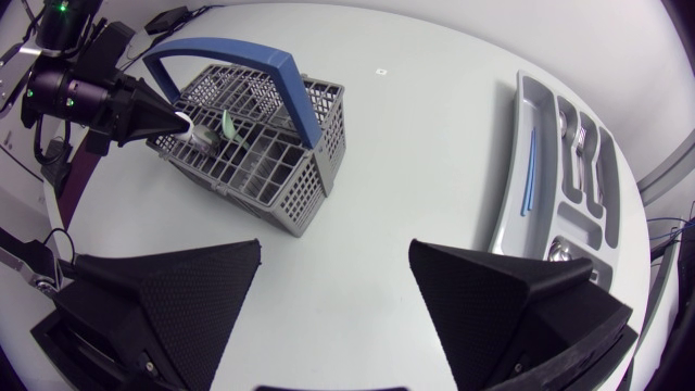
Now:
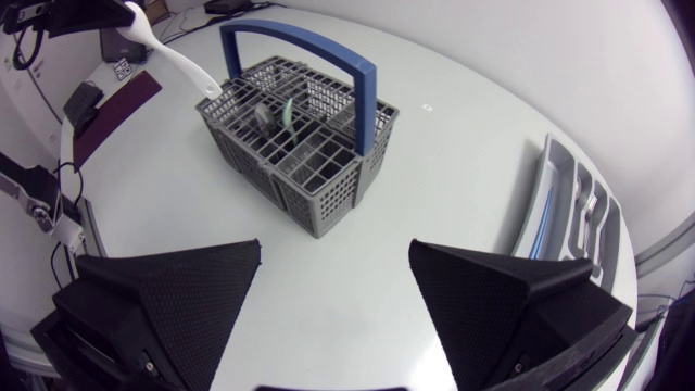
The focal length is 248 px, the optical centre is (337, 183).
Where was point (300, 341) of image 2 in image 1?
[307, 342]
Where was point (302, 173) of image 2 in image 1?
[255, 184]
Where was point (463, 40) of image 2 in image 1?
out of view
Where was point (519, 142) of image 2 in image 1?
[489, 85]
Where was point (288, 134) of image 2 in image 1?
[234, 145]
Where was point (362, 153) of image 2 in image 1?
[310, 146]
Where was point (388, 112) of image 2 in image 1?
[332, 91]
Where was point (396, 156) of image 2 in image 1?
[360, 131]
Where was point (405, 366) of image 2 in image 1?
[416, 344]
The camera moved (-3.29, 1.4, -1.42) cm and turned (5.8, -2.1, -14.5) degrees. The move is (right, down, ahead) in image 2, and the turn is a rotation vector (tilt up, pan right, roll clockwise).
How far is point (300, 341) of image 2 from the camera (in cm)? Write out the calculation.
Same point in image 1: (307, 342)
Lens distortion: too large to triangulate
Depth by eye ≈ 24.2 cm
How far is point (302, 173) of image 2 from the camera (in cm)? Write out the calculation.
Same point in image 1: (255, 184)
Lens distortion: small
Without the rotation = (255, 184) rotated by (-5.8, 2.1, 14.5) degrees = (264, 189)
Shift in x = 264 - 302 = -38 px
Pixels from centre = 264 - 337 = -73 px
Depth = (focal length * move right - pixels from centre * move ahead) / shift = (248 * (-3.29) - (-73) * (-1.42)) / (-38) = (-815.92 - 103.66) / (-38) = -919.58 / (-38) = 24.2 cm
